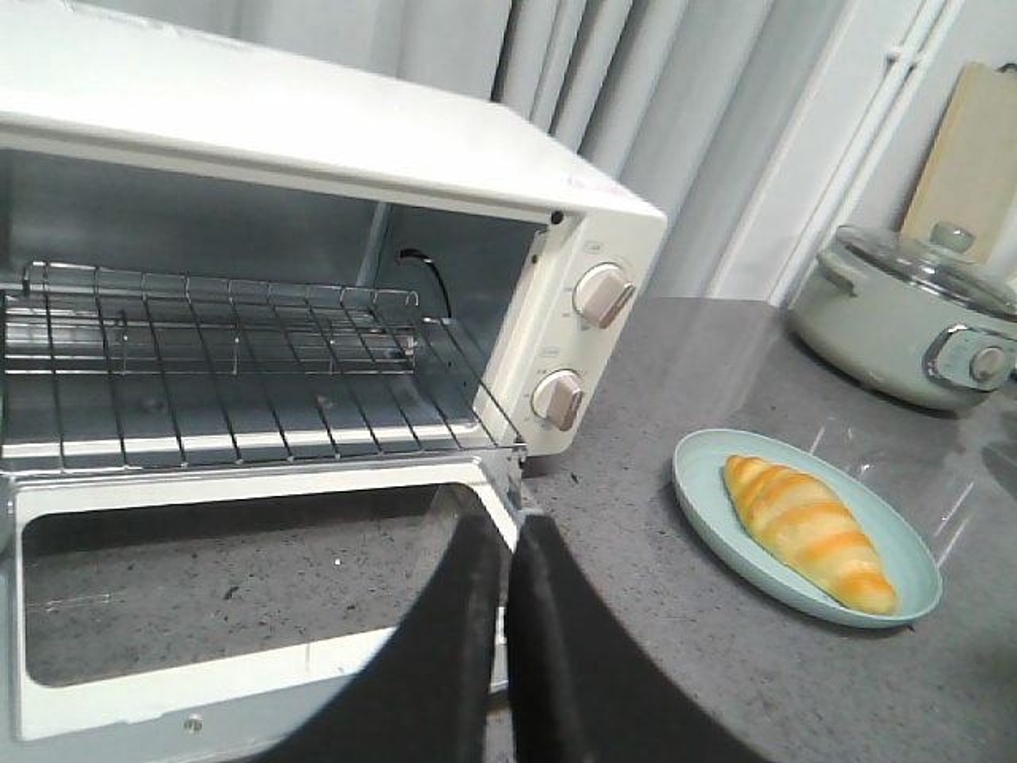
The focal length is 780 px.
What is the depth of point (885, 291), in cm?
85.3
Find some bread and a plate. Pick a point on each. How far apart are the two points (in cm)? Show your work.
Bread: at (788, 509), depth ≈ 53.3 cm
Plate: at (701, 453), depth ≈ 60.5 cm
Difference in the image plane ≈ 5.0 cm
Depth difference = 60.5 - 53.3 = 7.2 cm
Total distance = √(difference in the image plane² + depth difference²) = √(5.0² + 7.2²) = 8.8 cm
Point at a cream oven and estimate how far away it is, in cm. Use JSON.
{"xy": [312, 293], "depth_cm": 58.5}
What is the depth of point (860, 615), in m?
0.482
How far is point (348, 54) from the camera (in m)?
0.614
